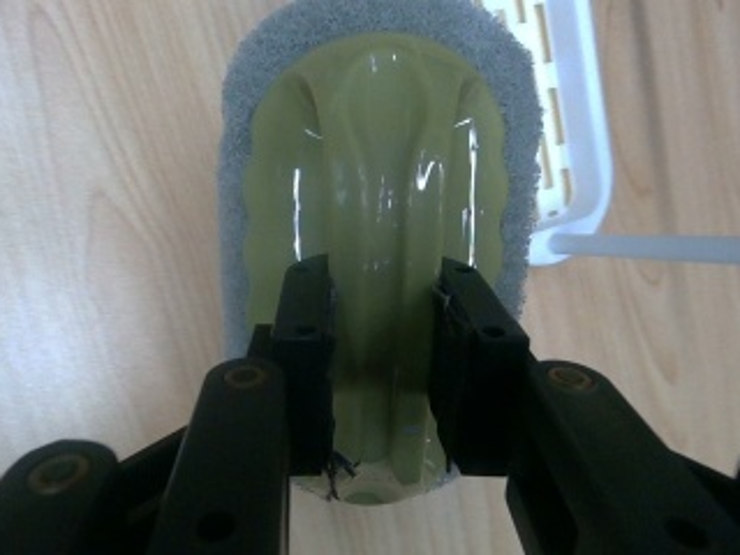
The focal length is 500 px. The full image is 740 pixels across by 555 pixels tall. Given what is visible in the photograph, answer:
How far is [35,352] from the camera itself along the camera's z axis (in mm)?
156

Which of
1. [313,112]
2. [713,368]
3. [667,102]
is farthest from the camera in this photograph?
[713,368]

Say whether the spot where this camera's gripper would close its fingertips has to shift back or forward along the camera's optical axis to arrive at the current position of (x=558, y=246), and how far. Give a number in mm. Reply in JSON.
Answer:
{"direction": "forward", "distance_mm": 76}

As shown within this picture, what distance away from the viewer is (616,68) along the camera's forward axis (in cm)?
22.9

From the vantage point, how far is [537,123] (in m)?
0.121

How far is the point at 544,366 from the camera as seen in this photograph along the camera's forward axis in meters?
0.076

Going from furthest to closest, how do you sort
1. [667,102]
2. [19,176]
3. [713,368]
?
1. [713,368]
2. [667,102]
3. [19,176]

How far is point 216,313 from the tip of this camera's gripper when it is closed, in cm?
8.3

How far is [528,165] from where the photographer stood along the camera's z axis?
0.123 m

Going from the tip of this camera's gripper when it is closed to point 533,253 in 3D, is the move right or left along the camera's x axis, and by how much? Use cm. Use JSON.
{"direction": "right", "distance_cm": 6.1}

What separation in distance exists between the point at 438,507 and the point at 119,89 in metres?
0.206

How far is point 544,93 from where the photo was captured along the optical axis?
0.203 metres

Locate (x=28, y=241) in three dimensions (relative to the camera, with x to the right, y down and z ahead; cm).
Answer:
(-11.0, -1.2, 15.2)

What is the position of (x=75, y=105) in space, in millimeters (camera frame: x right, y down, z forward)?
(-95, -56, 153)

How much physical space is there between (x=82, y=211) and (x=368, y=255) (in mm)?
115

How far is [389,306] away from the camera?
0.314ft

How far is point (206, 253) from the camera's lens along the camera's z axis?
0.173 metres

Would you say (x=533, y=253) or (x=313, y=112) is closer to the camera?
(x=313, y=112)

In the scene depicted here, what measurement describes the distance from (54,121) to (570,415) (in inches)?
6.56

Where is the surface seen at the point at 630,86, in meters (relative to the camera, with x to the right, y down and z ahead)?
(0.115, -0.085, 0.232)

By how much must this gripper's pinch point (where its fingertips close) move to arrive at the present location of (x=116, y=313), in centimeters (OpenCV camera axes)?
(-8.5, 0.6, 5.1)

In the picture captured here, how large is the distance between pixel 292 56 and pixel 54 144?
0.098 meters

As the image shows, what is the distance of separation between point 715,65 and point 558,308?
0.455 feet

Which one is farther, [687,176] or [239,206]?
[687,176]

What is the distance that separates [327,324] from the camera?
0.258 feet

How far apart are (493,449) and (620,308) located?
0.189 m

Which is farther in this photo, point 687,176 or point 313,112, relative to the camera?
point 687,176
